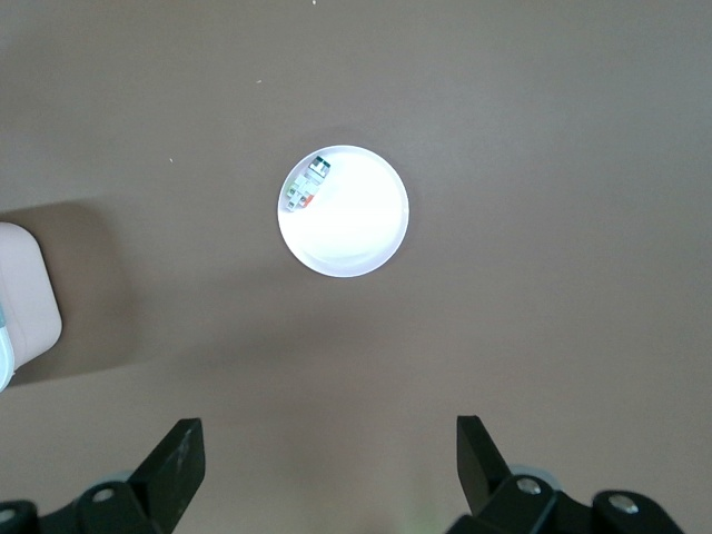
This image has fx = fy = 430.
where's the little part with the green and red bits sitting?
It's on the round white dish, near its upper-left edge.
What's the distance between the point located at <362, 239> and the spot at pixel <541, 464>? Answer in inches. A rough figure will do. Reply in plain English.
Around 18 in, point to point.
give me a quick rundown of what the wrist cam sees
Looking at a plain grey-brown surface with a few round or rounded objects and bits on it. There's a round white dish near the middle holding a small part, and a rounded white object cut off at the left edge. Two black gripper fingers show at the bottom.
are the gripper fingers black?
Yes, they're black.
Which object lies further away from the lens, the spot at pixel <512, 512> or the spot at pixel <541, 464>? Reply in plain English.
It's the spot at pixel <541, 464>.
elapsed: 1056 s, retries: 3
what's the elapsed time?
1056 s
